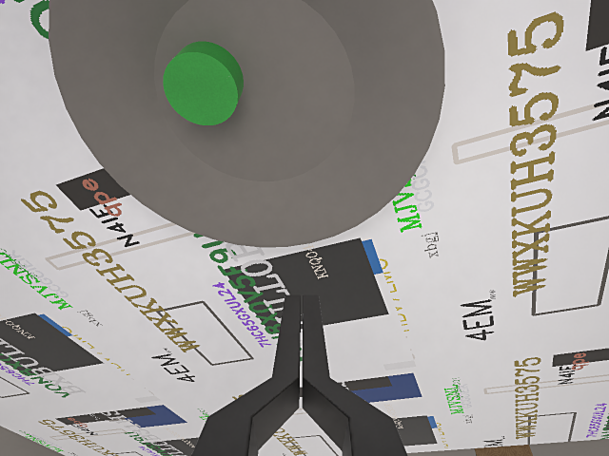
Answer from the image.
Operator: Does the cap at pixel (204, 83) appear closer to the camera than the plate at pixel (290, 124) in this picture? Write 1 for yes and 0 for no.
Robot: 1
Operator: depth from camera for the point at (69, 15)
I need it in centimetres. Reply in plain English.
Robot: The distance from the camera to the point at (69, 15) is 14.5 centimetres.
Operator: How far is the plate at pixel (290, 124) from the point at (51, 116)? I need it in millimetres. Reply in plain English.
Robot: Straight-line distance, the plate at pixel (290, 124) to the point at (51, 116): 124 millimetres.
